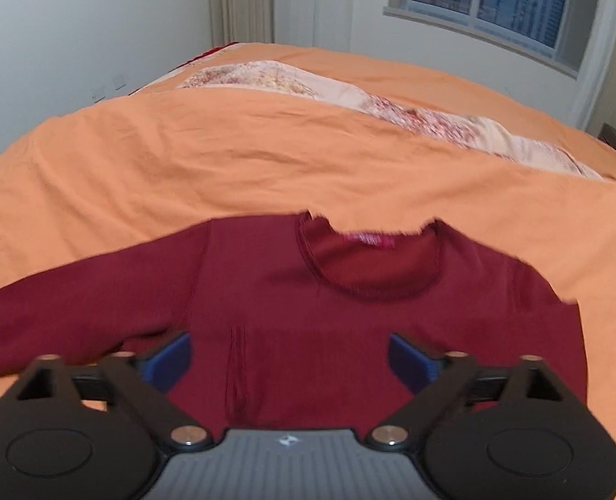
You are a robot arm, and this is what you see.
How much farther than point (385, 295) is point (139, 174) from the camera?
0.106 m
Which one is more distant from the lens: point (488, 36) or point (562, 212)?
Point (488, 36)
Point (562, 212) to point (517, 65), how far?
2.082 m
